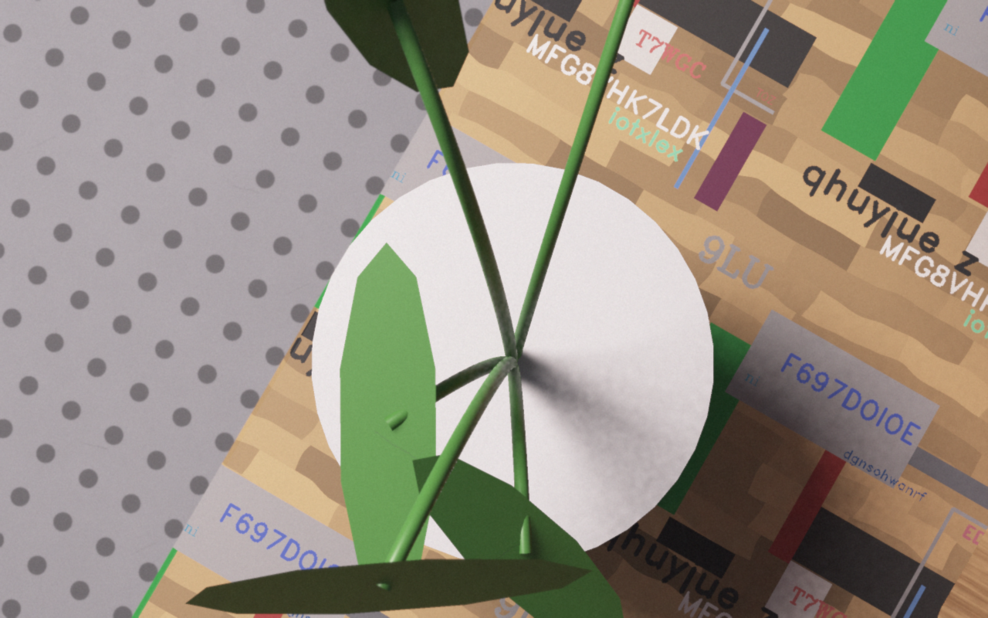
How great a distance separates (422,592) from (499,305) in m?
0.114

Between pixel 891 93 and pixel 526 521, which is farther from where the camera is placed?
pixel 891 93

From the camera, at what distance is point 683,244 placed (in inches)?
30.38

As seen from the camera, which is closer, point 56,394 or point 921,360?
point 921,360

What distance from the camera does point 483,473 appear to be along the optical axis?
0.532m

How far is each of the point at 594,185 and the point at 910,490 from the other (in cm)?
19.6

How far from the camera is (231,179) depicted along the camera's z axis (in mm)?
1379

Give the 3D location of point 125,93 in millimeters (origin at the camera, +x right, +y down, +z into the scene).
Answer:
(-251, -146, 1384)

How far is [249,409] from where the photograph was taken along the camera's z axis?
136.7cm

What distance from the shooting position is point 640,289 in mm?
654

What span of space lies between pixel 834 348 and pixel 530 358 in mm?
165

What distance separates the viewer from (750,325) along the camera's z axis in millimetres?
769

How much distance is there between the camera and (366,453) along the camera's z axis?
0.524m

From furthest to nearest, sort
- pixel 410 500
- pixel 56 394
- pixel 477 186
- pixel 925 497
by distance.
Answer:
pixel 56 394
pixel 925 497
pixel 477 186
pixel 410 500

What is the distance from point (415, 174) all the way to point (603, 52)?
0.255 m

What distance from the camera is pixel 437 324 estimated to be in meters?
0.653

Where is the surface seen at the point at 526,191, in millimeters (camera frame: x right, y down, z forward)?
(10, -38, 656)

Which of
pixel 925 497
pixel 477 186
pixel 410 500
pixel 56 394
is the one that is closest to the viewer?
pixel 410 500

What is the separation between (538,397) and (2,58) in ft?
2.746

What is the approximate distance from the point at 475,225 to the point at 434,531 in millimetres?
195

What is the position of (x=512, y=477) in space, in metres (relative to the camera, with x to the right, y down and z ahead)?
(0.006, 0.054, 0.649)

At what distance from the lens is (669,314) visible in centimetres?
65.3

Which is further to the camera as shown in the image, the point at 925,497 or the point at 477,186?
the point at 925,497
